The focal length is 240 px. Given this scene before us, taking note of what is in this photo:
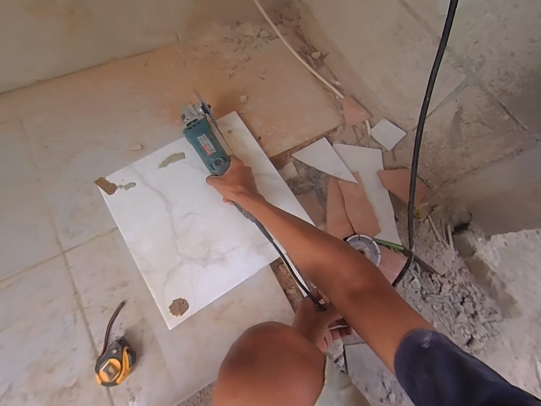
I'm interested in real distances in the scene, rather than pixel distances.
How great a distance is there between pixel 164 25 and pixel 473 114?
80.8 cm

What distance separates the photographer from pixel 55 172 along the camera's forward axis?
0.601 metres

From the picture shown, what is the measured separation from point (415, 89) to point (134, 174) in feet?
2.346

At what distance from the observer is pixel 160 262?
1.794 feet

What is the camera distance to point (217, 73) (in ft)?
2.413

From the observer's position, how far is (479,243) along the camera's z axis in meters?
0.576

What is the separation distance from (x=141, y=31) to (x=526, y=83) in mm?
864

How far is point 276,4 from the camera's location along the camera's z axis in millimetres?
822

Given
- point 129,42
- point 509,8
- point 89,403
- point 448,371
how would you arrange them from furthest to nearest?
point 129,42 > point 89,403 > point 509,8 > point 448,371

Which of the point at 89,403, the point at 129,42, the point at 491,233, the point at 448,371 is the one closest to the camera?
the point at 448,371

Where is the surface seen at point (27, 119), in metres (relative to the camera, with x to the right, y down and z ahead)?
(-0.676, -0.232, 0.660)

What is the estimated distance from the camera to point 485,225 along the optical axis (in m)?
0.566

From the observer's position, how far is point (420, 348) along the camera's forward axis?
0.726 feet

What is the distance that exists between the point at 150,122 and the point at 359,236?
2.125 feet

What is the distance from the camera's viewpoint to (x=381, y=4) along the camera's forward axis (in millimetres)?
542

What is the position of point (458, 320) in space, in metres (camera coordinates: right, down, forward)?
(0.474, 0.297, 0.599)

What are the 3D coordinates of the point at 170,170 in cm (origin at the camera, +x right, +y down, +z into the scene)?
(-25.7, -8.4, 60.8)

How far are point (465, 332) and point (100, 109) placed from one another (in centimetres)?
113.2

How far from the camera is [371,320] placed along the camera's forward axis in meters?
0.272

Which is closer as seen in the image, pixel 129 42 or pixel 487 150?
pixel 487 150

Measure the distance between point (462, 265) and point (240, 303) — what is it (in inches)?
22.48

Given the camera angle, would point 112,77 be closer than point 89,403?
No

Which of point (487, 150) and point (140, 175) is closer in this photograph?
point (487, 150)
